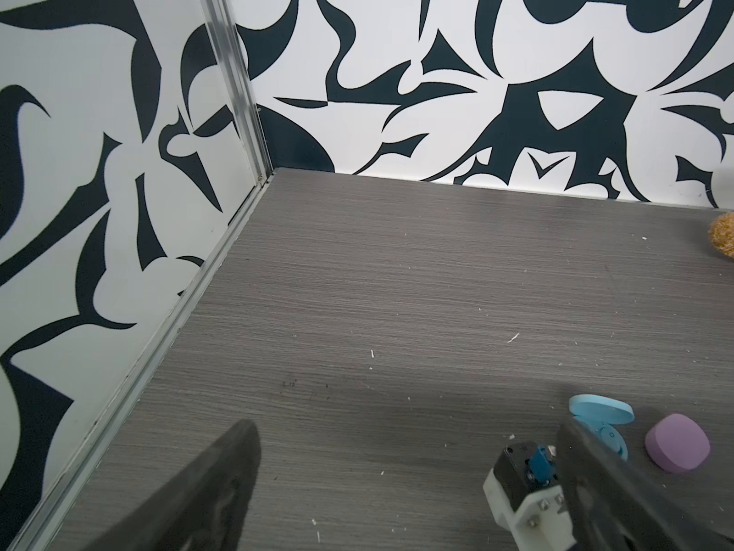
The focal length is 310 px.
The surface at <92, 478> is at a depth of 13 inches.
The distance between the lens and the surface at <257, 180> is 27 inches.
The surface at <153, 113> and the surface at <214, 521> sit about 19 inches from each other.
